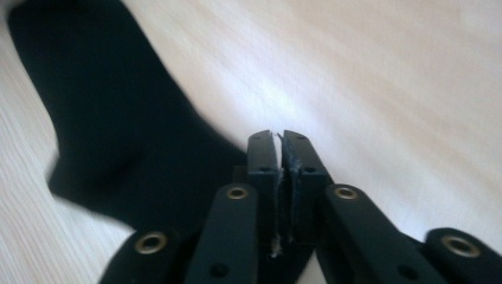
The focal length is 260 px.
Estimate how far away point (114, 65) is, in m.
0.18
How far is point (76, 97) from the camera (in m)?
0.17
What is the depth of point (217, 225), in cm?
5.9
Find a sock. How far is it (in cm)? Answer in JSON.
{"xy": [124, 136], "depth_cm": 16.1}
